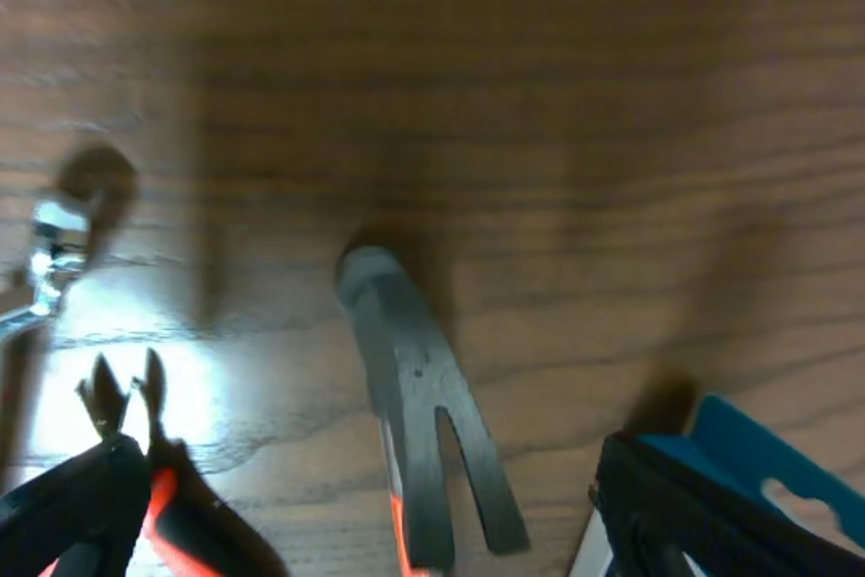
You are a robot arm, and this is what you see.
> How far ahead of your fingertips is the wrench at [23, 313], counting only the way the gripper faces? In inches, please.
0.6
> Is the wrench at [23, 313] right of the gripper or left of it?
left
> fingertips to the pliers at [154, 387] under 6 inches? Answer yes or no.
Yes.
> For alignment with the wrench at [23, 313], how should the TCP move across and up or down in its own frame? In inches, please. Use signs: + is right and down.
-2.5, -1.0
